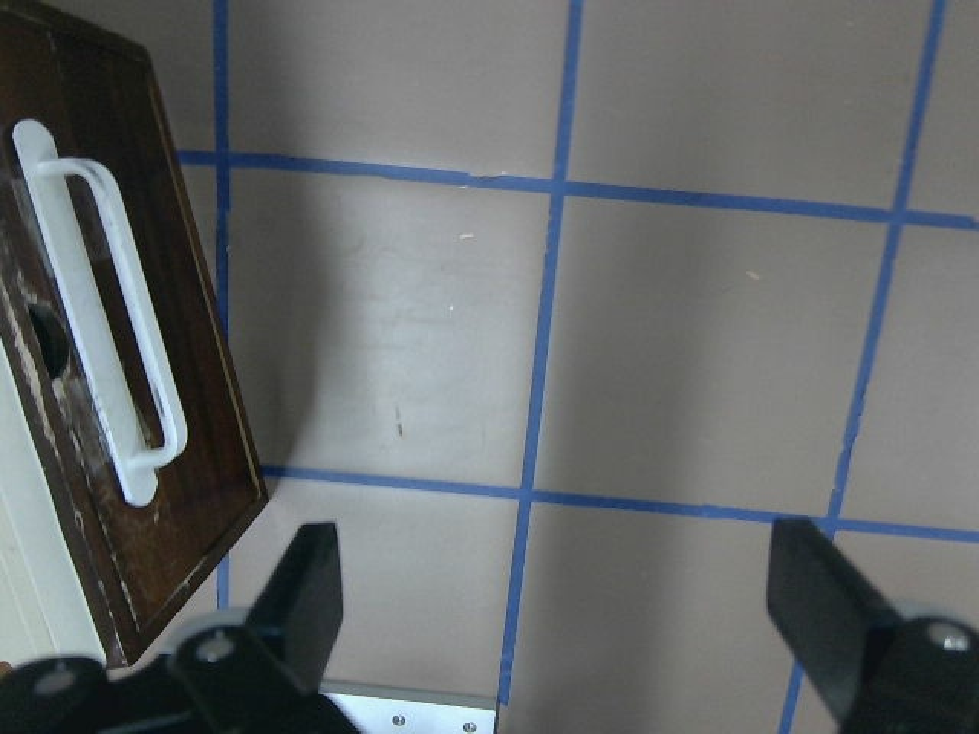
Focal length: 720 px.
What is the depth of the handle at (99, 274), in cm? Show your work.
Real size ≈ 16.1 cm
Endpoints: (64, 157), (158, 467)
Apparent size = sqrt((158 - 64)^2 + (467 - 157)^2) = 324 px
Depth = focal length * real size / apparent size = 720 * 16.1 / 324 = 35.8 cm
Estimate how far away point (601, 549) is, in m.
0.56
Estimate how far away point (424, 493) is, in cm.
55.5
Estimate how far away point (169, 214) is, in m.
0.47
